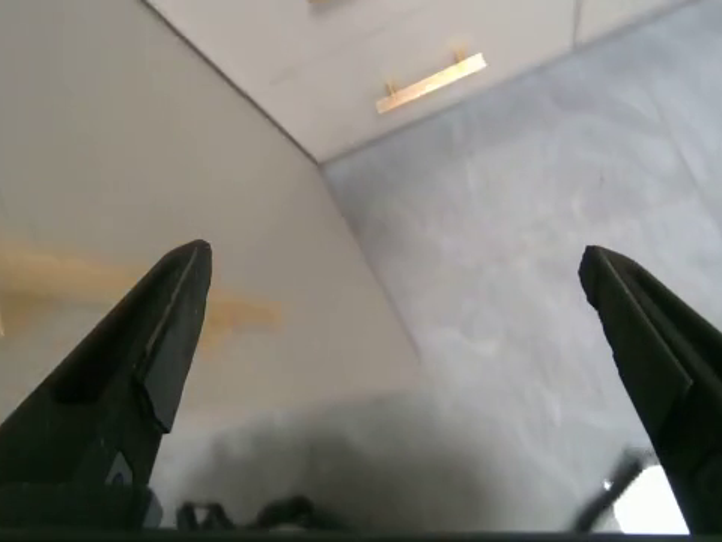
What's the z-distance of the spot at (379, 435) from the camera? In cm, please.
Its depth is about 79.3cm.
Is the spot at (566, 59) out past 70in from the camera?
no
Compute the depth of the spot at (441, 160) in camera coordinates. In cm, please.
Its depth is about 82.2cm.
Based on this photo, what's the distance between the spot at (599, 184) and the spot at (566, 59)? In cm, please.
About 21.3cm.
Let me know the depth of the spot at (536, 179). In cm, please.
77.0cm or so.
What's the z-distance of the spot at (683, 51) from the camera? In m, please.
Approximately 0.725m.
